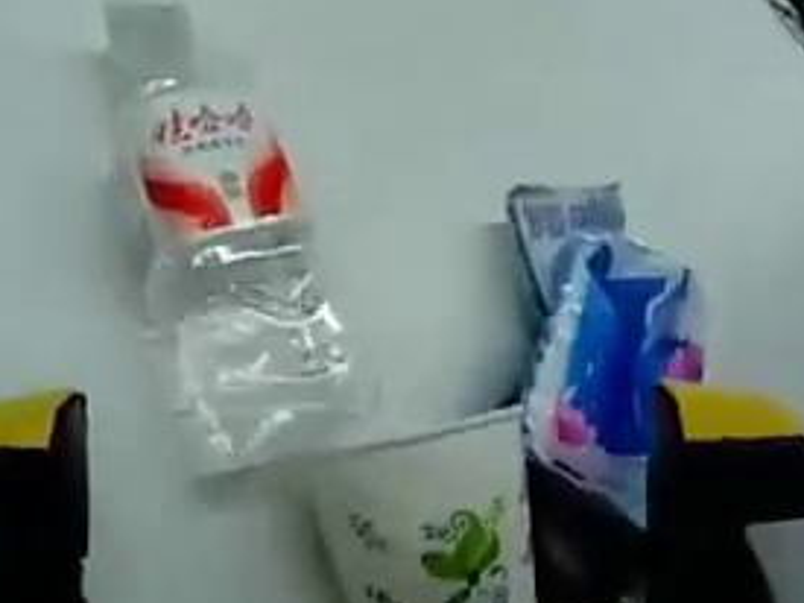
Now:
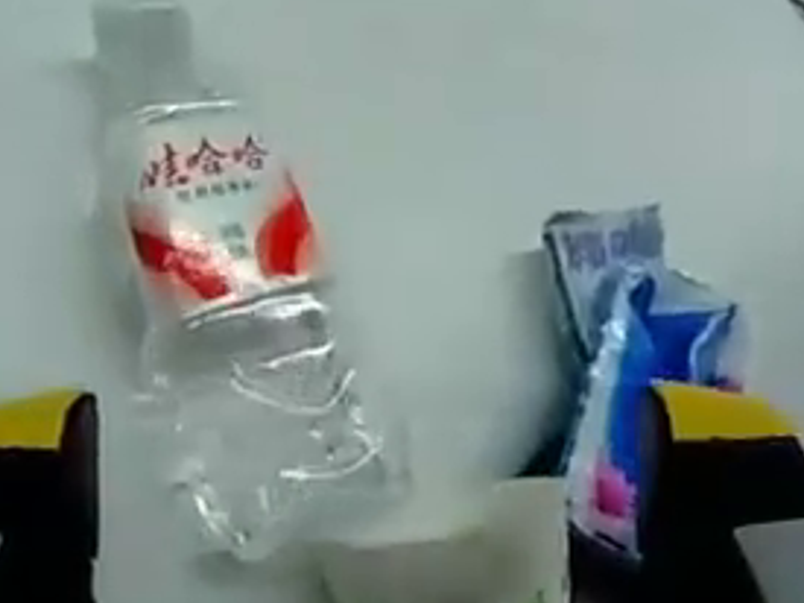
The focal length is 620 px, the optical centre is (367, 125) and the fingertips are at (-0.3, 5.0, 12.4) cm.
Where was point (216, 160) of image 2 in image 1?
[214, 122]
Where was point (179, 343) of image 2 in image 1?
[182, 276]
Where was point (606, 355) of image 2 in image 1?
[566, 313]
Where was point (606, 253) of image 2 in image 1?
[565, 224]
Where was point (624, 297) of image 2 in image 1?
[582, 262]
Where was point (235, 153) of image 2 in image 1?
[230, 117]
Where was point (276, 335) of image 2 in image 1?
[263, 267]
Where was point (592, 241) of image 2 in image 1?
[551, 213]
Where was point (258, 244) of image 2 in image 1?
[249, 187]
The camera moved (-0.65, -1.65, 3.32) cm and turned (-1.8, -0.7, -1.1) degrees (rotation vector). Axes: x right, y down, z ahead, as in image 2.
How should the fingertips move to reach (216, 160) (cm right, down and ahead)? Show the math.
In image 1: (214, 122)
Lens distortion: small
Without the rotation = (214, 122) rotated by (1.8, 0.7, 1.1) degrees = (222, 100)
Shift in y = 100 − 160 = -60 px
Pixels from centre = 100 − 125 = -25 px
Depth = (focal length × move down − pixels from centre × move ahead) ÷ shift = (620 × (-1.65) − (-25) × 3.32) ÷ (-60) = (-1023 − (-83)) ÷ (-60) = -940 ÷ (-60) = 15.7 cm
Right of the camera = (x − centre x) × depth ÷ focal length = (216 − 367) × 15.7 ÷ 620 = -3.8 cm
Down from the camera = (y − centre y) × depth ÷ focal length = (160 − 125) × 15.7 ÷ 620 = 0.9 cm
Offset = (right, down, depth) − fingertips = (-3.8, 0.9, 15.7) − (-0.3, 5.0, 12.4) = (-3.5, -4.1, 3.3) cm
Between the fingers? no
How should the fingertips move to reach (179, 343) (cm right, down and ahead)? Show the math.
In image 1: (182, 276)
Lens distortion: too large to triangulate
Estimated depth ≈ 13.7 cm
Right of the camera ≈ -4.5 cm
Down from the camera ≈ 5.2 cm
Offset = (right, down, depth) − fingertips = (-4.5, 5.2, 13.7) − (-0.3, 5.0, 12.4) = (-4.2, 0.2, 1.3) cm
Between the fingers? maybe
